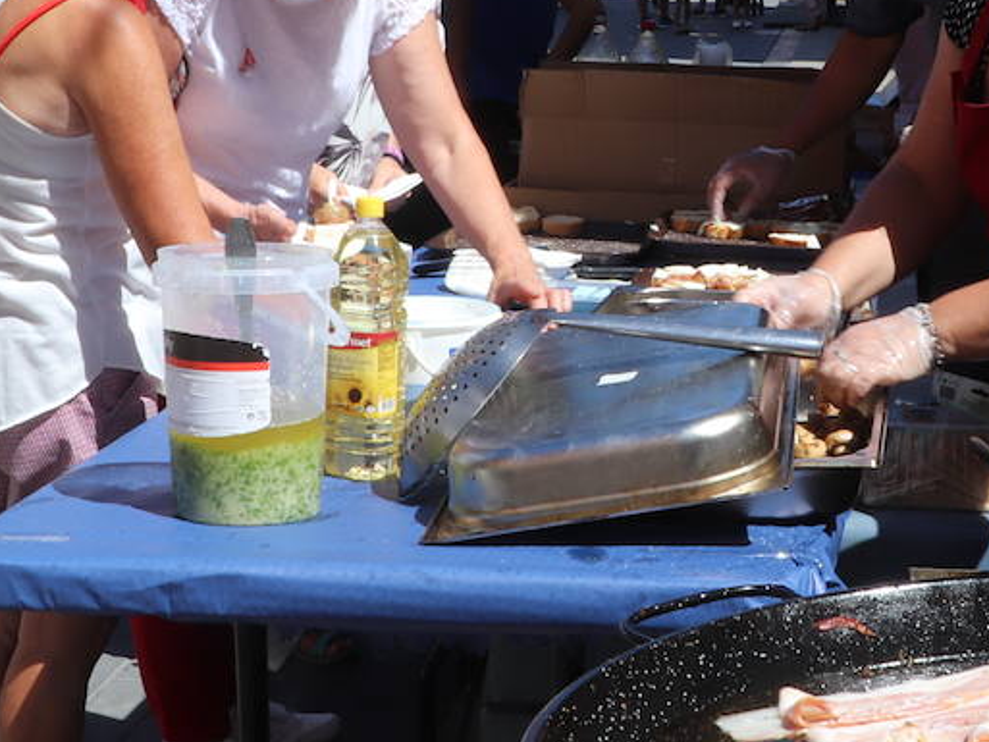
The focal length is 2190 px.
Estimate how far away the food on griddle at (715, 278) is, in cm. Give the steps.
Endpoints: (647, 278), (770, 278)
True size ≈ 20.9 cm
Size in the image = 770 − 647 = 123 px
Distance from the camera = focal length × true size / size in the image = 2190 × 20.9 / 123 = 372.1 cm
